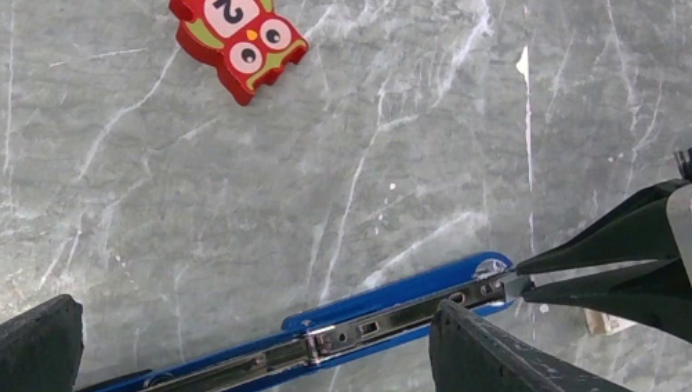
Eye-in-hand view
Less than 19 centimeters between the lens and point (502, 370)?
Yes.

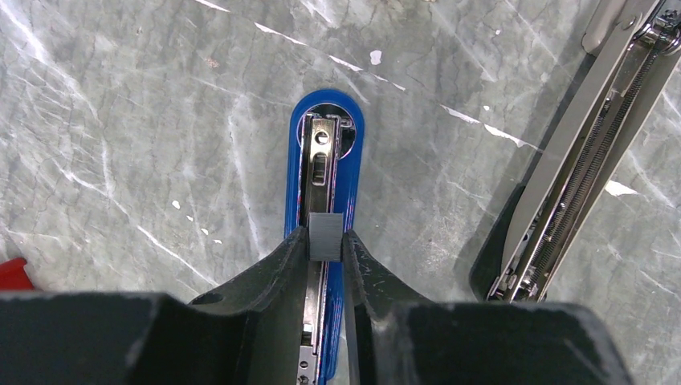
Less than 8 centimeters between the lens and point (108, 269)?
No.

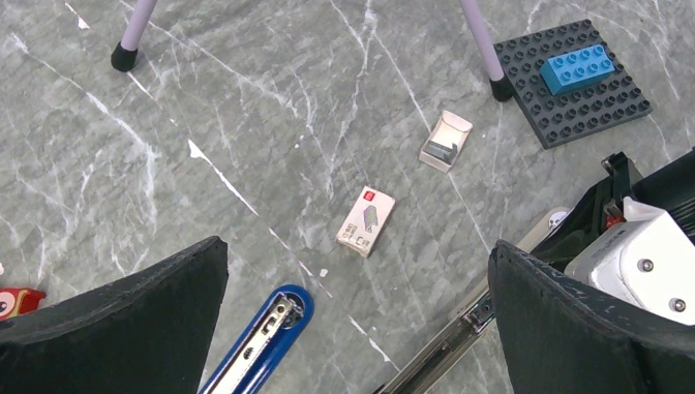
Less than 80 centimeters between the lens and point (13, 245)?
Yes.

